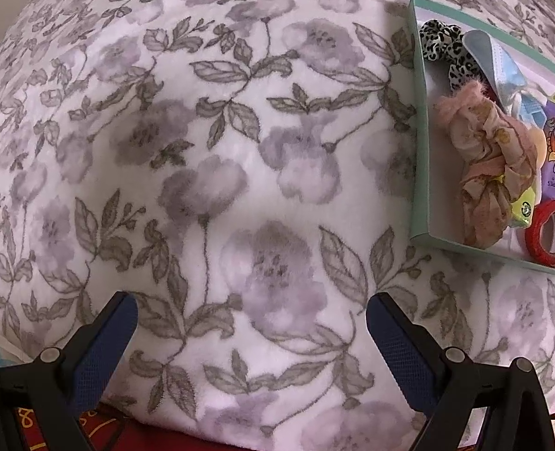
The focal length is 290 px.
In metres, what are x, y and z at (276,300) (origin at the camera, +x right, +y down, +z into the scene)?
(0.000, 0.047, 0.177)

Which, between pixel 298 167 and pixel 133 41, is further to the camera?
pixel 133 41

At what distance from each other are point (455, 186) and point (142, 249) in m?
0.234

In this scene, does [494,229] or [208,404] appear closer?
[494,229]

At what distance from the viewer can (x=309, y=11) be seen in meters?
0.221

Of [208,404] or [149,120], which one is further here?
[149,120]

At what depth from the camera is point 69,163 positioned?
0.210m

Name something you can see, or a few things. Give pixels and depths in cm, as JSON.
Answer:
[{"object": "blanket", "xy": [181, 127], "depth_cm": 20.6}, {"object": "leopard scrunchie", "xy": [444, 44], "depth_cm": 16.7}, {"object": "tray", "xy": [422, 116], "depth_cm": 16.9}]

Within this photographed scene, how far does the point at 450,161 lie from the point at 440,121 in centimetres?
3.8

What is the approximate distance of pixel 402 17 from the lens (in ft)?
0.701

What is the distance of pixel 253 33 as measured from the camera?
0.220m

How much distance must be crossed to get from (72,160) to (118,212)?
8.3 centimetres

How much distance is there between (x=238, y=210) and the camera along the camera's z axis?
0.190 meters

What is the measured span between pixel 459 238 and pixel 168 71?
276 millimetres

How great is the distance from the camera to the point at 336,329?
17.1 cm

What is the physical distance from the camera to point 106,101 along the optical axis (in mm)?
219

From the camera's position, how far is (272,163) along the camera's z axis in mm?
195

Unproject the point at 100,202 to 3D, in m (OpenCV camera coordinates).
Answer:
(-0.143, -0.018, 0.200)
